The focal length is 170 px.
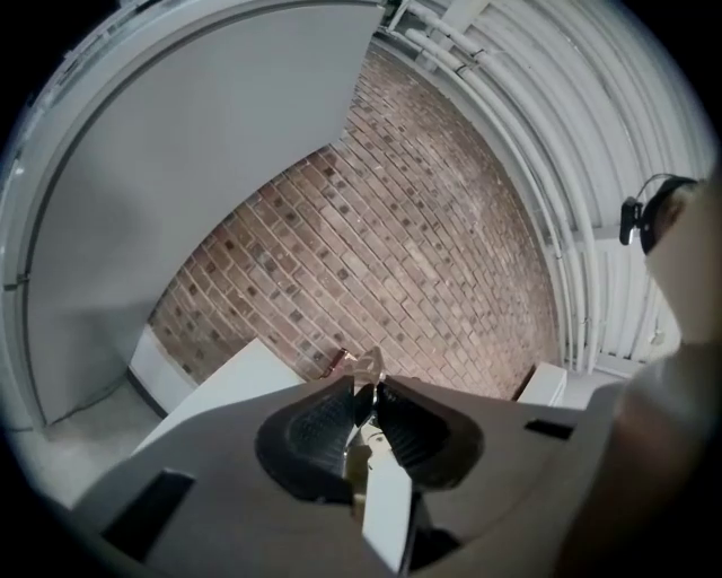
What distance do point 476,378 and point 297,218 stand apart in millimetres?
1289

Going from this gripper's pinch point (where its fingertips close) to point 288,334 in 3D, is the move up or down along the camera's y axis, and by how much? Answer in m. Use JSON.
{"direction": "down", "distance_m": 0.114}

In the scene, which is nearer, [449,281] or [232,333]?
[232,333]

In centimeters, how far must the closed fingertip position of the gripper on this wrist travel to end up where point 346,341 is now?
57.3

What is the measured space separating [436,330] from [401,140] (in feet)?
3.108

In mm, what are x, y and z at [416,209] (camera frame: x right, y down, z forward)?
(238, -363, 704)

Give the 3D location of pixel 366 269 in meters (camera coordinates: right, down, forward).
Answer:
(0.009, -0.083, 0.661)

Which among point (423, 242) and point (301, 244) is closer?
point (301, 244)

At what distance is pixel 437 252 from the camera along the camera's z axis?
2.428 ft

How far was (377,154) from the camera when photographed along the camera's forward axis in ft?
2.117

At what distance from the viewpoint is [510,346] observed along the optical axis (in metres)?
0.954

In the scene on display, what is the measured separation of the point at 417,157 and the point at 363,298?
74.0cm

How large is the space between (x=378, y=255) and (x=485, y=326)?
0.763 meters

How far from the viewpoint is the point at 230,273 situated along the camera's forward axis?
0.532 metres

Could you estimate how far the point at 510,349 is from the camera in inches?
37.69

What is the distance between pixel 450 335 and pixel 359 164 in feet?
2.980

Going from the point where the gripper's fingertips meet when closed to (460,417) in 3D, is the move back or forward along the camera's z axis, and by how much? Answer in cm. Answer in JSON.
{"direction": "back", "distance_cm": 6.2}

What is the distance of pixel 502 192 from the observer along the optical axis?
0.868 metres

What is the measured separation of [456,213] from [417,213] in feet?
0.785

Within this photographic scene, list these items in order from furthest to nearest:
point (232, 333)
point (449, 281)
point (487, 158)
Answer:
point (487, 158), point (449, 281), point (232, 333)

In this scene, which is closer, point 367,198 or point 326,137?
point 326,137

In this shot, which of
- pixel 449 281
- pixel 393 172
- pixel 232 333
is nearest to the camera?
pixel 232 333

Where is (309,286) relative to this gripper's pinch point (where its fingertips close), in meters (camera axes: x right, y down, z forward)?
(-0.207, -0.069, 0.501)

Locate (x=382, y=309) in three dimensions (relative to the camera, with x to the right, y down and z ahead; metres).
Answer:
(0.079, 0.080, 0.688)

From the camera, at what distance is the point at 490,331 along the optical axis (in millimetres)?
873

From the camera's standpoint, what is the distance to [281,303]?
1.928ft

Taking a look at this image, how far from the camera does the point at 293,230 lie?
585 millimetres
